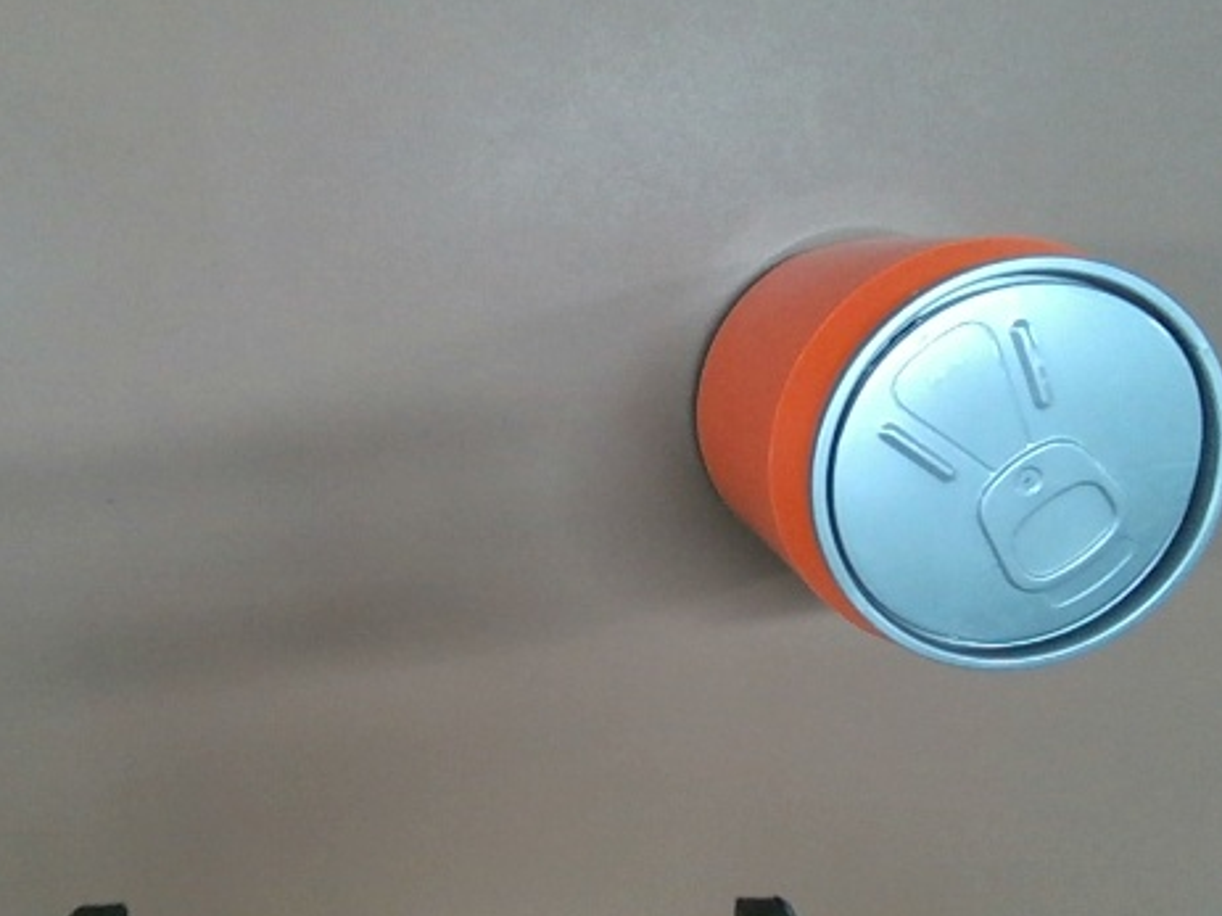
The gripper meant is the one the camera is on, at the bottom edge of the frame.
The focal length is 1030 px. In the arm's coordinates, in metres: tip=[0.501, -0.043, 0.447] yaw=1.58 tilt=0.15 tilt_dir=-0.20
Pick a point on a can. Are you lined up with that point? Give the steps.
Can: pixel (975, 434)
Going straight down, the gripper lands at: (500, 445)
Offset right in the image ≈ 0.188 m
Offset up in the image ≈ 0.037 m
Image right, in the arm's axes = (cos(yaw), sin(yaw)) = (cos(1.58), sin(1.58)) = (-0.009, 1.000)
Image up, in the arm's axes = (-sin(yaw), cos(yaw)) = (-1.000, -0.009)
Move = offset right × image right + offset up × image up = 0.188 × (-0.009, 1.000) + 0.037 × (-1.000, -0.009) = (-0.039, 0.188) m
Target = tip + move = (0.501, -0.043) + (-0.039, 0.188) = (0.462, 0.145) m
Length of the move = √((-0.039)² + 0.188²) = 0.192 m
Lined up (within 0.02 m)? 0.192 ≥ 0.02, so no
